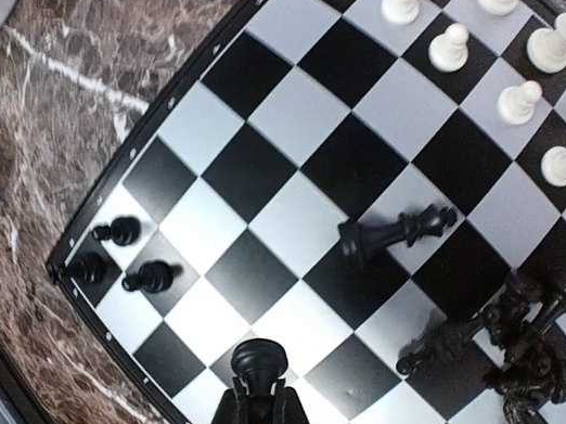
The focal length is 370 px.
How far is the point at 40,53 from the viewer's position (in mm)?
210

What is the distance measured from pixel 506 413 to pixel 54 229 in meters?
0.27

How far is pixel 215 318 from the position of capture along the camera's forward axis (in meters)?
0.16

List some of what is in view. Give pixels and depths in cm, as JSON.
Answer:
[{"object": "black pawn", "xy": [258, 363], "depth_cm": 9.3}]

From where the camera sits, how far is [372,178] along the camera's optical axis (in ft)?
0.47

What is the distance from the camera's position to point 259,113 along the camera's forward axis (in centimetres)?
15.5

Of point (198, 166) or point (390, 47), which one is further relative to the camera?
point (198, 166)

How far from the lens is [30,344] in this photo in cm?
21.5

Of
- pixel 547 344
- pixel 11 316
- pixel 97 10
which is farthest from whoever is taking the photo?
pixel 11 316

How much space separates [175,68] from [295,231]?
10.9 centimetres

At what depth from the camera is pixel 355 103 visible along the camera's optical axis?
14.6 centimetres

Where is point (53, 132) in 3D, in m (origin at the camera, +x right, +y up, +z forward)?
(-0.147, 0.052, 0.205)

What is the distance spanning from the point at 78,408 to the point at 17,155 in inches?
7.23

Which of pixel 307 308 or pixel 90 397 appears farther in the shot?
pixel 90 397

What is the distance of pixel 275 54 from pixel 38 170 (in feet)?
0.57

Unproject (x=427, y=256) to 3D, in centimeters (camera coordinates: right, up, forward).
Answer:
(5.8, -1.7, 14.0)

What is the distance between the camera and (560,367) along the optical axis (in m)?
0.12

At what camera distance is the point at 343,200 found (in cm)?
14.7
